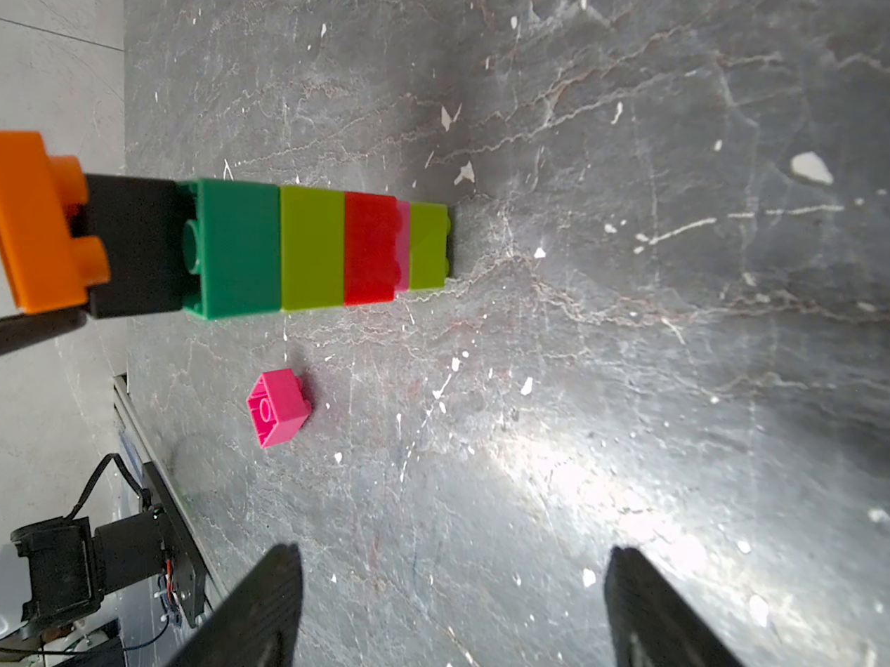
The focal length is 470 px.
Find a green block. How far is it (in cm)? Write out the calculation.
Position in the image: (313, 206)
Edges: (282, 248), (344, 247)
Apparent span = √((344 - 282)² + (248 - 247)²) = 62 px
Physical span ≈ 1.8 cm
Distance = focal length × physical span / apparent span = 470 × 1.8 / 62 = 13.6 cm
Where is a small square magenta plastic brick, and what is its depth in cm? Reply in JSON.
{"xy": [276, 403], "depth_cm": 27.3}
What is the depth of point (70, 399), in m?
0.69
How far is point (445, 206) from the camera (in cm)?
18.6
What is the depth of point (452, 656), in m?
0.21
